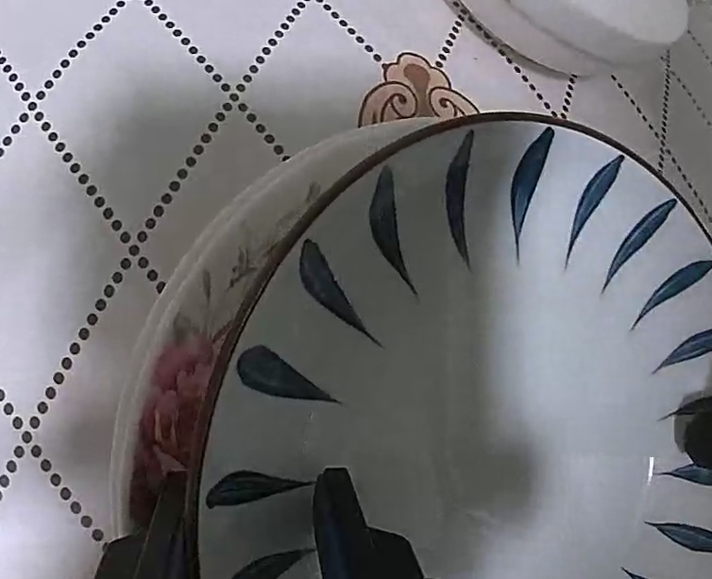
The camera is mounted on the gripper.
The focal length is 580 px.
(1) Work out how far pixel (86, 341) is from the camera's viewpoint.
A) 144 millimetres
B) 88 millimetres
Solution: A)
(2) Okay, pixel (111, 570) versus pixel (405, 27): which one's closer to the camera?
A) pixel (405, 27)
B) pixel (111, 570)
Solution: B)
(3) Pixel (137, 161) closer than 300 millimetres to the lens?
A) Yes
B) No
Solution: A)
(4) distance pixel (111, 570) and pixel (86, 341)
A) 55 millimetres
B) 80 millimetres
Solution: B)
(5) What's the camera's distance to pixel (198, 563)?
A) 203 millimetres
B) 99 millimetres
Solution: B)
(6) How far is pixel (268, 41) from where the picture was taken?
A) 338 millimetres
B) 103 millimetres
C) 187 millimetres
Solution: C)
